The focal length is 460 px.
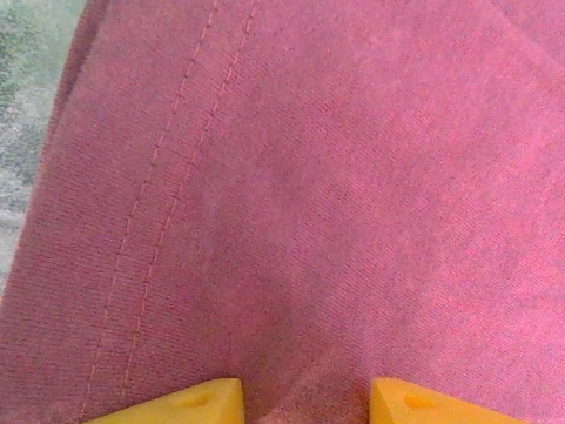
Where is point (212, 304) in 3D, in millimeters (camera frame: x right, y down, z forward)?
(-14, 18, 91)

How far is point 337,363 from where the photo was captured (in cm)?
9.9

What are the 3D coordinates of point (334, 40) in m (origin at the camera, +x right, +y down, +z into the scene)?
(0.010, -0.034, 0.093)

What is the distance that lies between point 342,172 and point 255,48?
3.0 cm

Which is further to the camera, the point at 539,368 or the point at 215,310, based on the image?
the point at 539,368

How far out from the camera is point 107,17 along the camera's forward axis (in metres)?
0.083

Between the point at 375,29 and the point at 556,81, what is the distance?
47 millimetres

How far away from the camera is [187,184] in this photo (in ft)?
0.291

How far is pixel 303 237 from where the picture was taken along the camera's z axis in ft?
0.312

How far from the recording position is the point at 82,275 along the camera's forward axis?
0.085 m

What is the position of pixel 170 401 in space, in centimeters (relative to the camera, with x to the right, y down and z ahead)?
(-1.9, 3.2, 7.8)

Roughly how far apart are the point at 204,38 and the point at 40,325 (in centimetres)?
6.1

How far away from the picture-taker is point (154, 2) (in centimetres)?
8.5

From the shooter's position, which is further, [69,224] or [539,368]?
[539,368]

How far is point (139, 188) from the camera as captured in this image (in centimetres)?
8.7

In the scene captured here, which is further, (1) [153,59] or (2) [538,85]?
(2) [538,85]

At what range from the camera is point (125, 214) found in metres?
0.086

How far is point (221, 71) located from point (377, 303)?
0.058 metres

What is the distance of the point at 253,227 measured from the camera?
0.092 meters

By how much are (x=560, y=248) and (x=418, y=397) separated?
0.200 ft

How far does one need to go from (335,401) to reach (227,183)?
0.174ft
